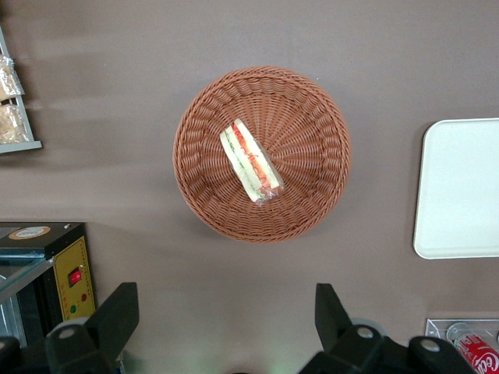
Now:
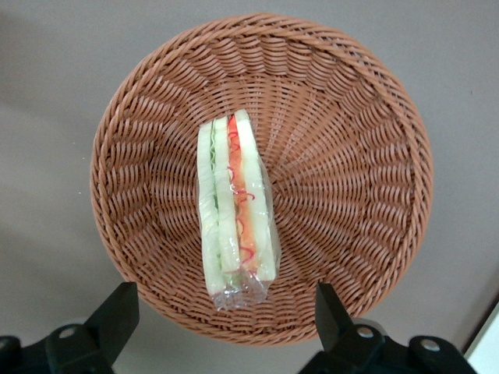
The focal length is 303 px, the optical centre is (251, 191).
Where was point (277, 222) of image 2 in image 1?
[277, 169]
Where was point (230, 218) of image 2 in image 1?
[250, 168]
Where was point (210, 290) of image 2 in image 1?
[253, 199]
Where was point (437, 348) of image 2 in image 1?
on the gripper
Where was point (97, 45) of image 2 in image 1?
[152, 116]
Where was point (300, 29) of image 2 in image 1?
[249, 71]
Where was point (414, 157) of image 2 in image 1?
[326, 108]
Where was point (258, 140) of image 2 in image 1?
[251, 130]
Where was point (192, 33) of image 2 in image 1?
[201, 93]
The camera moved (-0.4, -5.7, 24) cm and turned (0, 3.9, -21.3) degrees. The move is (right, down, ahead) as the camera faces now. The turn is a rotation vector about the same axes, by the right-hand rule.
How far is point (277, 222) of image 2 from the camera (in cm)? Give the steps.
Match in image 1: (277, 169)
Lens distortion: small
With the camera's turn undone = (277, 169) rotated by (0, -3.9, 21.3) degrees = (263, 176)
Shift in y = 176 − 222 = -46 px
Pixels from centre = 176 − 191 = -15 px
Depth = (focal length × move down − pixels from centre × move ahead) / shift = (303 × (-5.7) − (-15) × 24) / (-46) = (-1727.1 − (-360)) / (-46) = -1367.1 / (-46) = 29.7 cm
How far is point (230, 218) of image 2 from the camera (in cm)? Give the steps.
Match in image 1: (250, 168)
Lens distortion: small
With the camera's turn undone = (250, 168) rotated by (0, -3.9, 21.3) degrees = (238, 165)
Shift in y = 165 − 218 = -53 px
Pixels from centre = 165 − 191 = -26 px
Depth = (focal length × move down − pixels from centre × move ahead) / shift = (303 × (-5.7) − (-26) × 24) / (-53) = (-1727.1 − (-624)) / (-53) = -1103.1 / (-53) = 20.8 cm
